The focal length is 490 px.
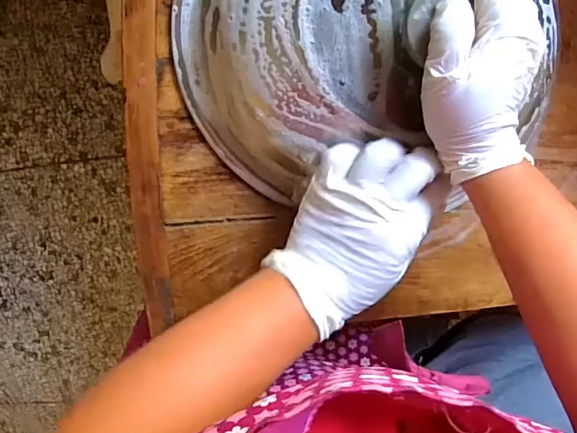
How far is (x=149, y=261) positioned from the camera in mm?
400

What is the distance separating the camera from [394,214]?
0.296 m

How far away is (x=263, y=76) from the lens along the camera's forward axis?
0.311 m

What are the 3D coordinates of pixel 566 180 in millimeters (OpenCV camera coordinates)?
(276, -44, 437)

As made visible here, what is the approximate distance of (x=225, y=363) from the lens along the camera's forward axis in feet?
0.918

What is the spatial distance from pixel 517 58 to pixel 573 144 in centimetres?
22.3

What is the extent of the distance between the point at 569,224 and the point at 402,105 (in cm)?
13.6

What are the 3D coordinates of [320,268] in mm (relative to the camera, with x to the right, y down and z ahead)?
(21, 34, 317)

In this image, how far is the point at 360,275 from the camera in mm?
313

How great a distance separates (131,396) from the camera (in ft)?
0.839

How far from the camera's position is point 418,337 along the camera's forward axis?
758 millimetres

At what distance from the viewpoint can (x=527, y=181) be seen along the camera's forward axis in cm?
26.6

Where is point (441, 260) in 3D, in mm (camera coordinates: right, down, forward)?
(144, 40, 446)

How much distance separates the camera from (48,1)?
926 millimetres
